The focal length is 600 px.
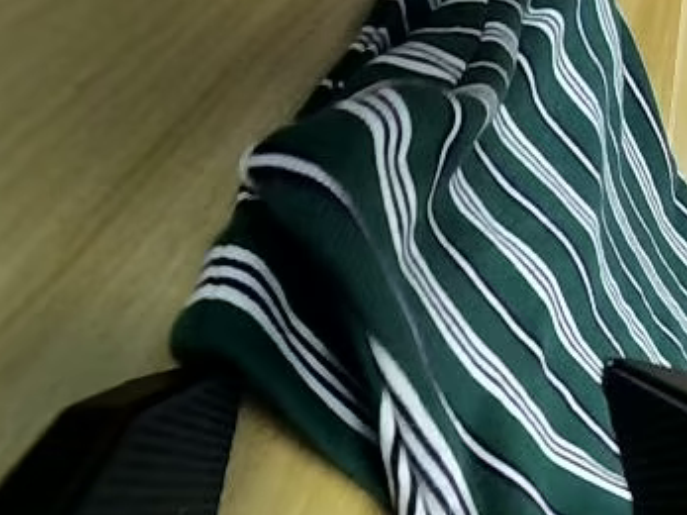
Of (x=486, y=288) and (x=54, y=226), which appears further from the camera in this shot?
(x=486, y=288)

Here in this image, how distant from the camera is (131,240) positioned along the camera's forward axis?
100 millimetres

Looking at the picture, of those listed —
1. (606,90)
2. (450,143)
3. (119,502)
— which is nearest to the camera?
(119,502)

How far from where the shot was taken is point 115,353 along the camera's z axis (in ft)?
0.308

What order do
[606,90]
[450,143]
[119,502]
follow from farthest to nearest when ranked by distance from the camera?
[606,90]
[450,143]
[119,502]

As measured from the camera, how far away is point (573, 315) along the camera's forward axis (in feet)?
0.526

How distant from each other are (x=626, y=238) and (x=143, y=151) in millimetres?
164

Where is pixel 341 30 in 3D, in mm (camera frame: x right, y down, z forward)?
(0, -54, 151)

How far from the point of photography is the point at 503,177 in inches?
6.26

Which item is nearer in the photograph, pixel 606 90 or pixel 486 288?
pixel 486 288

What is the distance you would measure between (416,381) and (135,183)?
0.190 ft

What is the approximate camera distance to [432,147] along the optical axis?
0.426 ft

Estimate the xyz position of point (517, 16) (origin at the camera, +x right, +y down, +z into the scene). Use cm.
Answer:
(5.1, -6.9, 17.6)

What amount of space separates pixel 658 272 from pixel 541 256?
9.2cm

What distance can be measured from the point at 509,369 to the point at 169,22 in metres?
0.100

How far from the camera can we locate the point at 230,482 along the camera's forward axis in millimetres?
97

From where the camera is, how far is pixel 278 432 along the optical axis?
10.4 centimetres

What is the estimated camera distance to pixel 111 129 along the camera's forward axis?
0.342ft

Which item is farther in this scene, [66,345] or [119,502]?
[66,345]

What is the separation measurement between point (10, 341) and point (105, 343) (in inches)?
0.46

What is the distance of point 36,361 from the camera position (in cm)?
8.7

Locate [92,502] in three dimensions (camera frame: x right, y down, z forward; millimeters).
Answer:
(-25, 25, 63)

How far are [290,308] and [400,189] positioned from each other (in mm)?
33
